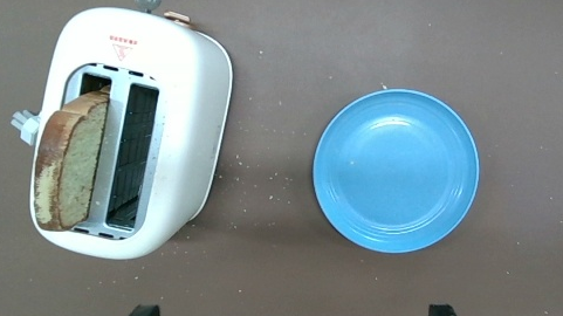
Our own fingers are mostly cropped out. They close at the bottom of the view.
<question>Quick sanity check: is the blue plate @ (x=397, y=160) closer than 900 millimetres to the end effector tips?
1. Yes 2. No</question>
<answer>1</answer>
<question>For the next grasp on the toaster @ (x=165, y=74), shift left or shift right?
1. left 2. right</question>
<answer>1</answer>
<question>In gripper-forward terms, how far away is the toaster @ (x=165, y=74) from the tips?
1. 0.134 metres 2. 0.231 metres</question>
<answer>2</answer>
